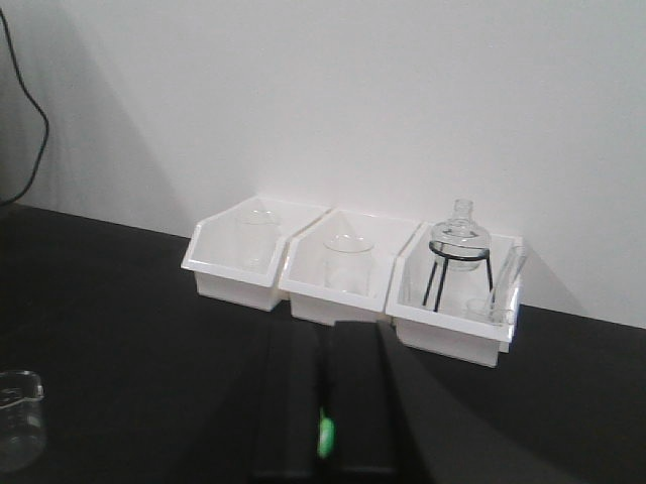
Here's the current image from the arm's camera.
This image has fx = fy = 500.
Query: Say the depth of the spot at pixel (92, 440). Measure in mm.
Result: 492 mm.
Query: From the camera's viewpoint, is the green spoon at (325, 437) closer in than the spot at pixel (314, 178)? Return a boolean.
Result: True
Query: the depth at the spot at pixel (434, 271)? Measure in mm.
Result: 670 mm.
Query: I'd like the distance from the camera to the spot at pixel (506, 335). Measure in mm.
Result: 594 mm.
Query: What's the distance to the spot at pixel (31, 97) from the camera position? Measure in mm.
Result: 1065 mm.
